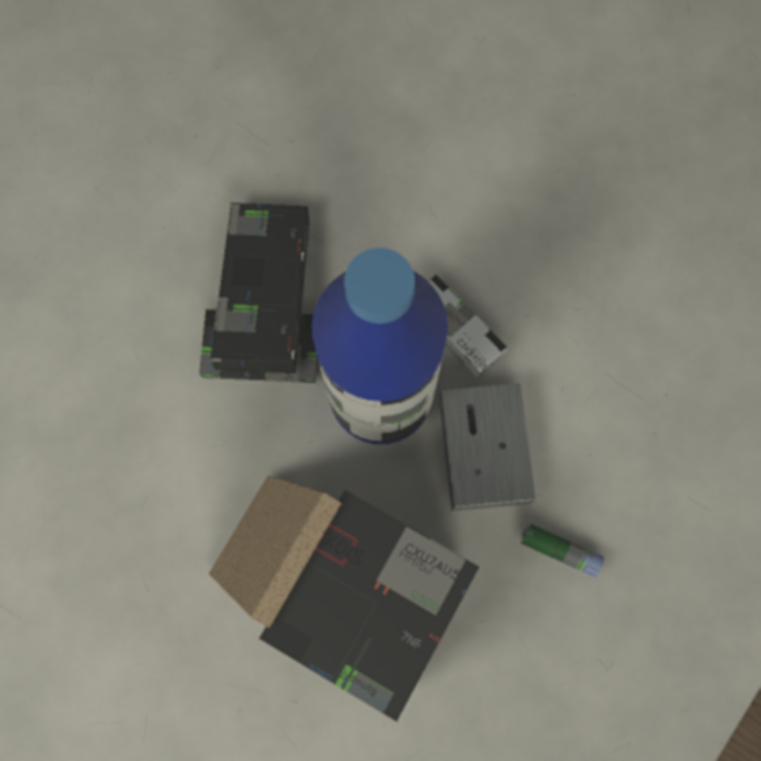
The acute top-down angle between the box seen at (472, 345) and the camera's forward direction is 41 degrees.
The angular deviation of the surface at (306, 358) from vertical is 90 degrees.
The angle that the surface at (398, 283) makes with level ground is 0 degrees.
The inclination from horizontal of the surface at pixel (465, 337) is 0 degrees.
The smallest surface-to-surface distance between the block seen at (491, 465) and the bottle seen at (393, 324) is 0.4 cm.
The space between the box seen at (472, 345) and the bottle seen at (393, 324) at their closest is 2.0 cm.
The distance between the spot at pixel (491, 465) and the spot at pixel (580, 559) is 7.9 cm.
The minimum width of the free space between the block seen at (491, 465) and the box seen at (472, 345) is 1.1 cm.
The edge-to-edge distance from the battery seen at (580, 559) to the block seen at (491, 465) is 1.2 cm.
